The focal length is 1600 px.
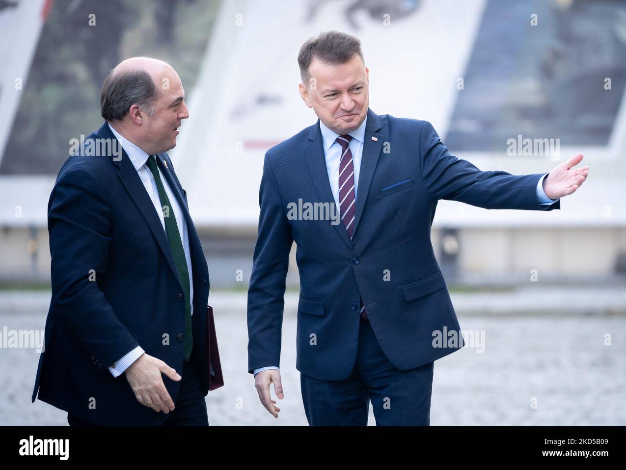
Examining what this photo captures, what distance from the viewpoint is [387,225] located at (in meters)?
6.32

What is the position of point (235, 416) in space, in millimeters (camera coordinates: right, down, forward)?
(-673, 1570, 13922)

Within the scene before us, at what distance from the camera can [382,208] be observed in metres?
6.32

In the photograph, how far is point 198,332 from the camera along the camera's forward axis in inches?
261

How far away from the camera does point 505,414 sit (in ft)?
44.9

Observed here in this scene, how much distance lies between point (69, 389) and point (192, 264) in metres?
0.85

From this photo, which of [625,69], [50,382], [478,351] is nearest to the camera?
[50,382]

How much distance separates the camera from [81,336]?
5762 millimetres

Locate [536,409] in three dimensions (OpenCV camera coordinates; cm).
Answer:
(194, 151, 1390)

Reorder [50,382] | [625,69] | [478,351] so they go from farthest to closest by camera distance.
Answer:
[625,69], [478,351], [50,382]

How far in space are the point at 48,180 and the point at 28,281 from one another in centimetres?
291

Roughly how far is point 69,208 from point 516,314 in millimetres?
19408

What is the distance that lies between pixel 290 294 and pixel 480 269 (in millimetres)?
5324

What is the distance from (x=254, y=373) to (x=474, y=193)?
1.27 metres

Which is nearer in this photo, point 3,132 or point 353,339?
point 353,339

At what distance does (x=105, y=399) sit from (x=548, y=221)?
25586 mm

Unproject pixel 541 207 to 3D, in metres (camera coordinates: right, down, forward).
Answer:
(0.84, -0.10, 5.89)

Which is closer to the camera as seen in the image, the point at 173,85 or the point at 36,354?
the point at 173,85

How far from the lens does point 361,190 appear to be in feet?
20.8

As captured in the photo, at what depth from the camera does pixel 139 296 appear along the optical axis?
6.10 m

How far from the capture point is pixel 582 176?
18.7 feet

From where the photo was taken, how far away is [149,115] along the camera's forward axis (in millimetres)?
6278

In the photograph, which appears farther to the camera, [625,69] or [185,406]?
[625,69]
